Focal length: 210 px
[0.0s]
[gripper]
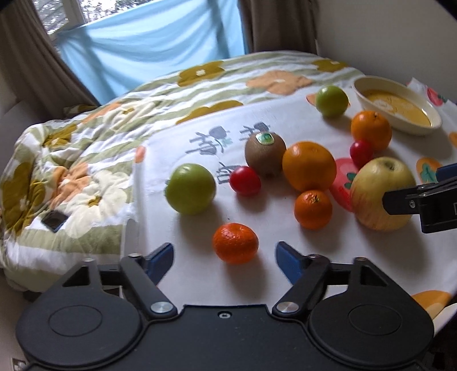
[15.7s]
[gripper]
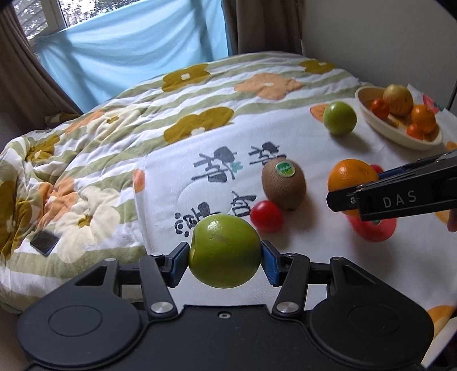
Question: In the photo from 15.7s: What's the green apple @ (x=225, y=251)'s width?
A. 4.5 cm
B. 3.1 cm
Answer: A

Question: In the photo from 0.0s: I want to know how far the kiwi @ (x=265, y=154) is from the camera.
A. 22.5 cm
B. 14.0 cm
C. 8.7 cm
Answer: A

